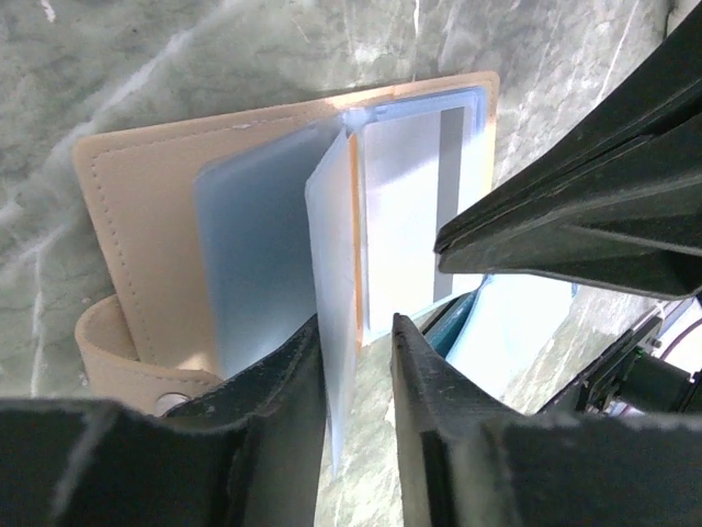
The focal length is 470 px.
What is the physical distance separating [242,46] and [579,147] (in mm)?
93

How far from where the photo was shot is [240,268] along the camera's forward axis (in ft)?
0.49

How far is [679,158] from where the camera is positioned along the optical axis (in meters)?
0.10

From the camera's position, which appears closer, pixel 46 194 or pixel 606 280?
pixel 46 194

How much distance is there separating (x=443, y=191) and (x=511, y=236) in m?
0.08

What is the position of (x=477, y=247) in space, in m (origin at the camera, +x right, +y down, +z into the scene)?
(0.036, -0.004, 0.132)

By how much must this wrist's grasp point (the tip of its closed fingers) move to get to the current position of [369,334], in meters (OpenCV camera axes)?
(0.004, 0.012, 0.055)

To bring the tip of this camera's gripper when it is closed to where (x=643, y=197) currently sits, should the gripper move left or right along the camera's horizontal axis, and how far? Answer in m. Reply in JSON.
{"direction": "right", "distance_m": 0.072}

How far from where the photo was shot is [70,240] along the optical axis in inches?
4.73

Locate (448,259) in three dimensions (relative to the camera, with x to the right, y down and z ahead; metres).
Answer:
(0.029, -0.001, 0.138)

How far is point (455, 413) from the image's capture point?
0.237 feet

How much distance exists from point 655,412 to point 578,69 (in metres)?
0.40

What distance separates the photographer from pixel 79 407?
0.04 metres

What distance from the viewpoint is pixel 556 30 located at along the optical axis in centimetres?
21.9

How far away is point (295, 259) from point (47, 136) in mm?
76

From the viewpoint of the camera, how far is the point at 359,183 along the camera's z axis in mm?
172

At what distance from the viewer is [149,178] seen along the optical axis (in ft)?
0.42

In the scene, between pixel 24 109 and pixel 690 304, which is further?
pixel 690 304

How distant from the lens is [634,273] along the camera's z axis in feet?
0.46

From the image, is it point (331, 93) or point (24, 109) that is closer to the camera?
point (24, 109)

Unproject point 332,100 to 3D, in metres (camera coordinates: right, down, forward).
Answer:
(-0.006, -0.053, 0.154)

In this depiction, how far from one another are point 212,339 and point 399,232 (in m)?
0.09

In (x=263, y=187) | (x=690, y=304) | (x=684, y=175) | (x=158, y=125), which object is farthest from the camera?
(x=690, y=304)

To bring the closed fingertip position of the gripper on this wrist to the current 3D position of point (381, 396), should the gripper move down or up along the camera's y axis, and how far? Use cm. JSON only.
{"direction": "down", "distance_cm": 4.7}

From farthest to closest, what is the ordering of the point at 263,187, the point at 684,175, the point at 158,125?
1. the point at 263,187
2. the point at 158,125
3. the point at 684,175

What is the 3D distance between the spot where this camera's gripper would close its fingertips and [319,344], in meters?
0.03
